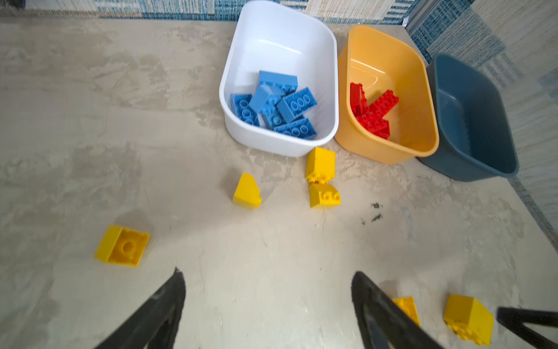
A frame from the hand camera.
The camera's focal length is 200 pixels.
In this image, is the white tub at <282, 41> less than 20cm from the tips of the fingers?
A) Yes B) No
B

What's the lateral misalignment of the square yellow brick at <468, 318> relative to the jaws?
A) right: 26.0cm B) left: 26.0cm
A

quick check: the light blue lego at <285, 81> left or right of the tool tip
A) left B) right
B

How far off is the blue brick at <299, 102> from the hand's fingertips?
A) 9.6cm B) 15.9cm C) 26.2cm D) 5.9cm
C

Report the square yellow brick at <468, 318>'s offset above or below the gripper's aim line in the end effector's frame.
A) up: 18.7cm B) down: 18.7cm
B

Advance the TCP 50cm along its approach direction: would it remain short of the light blue lego at <285, 81>?
A) Yes B) No
B

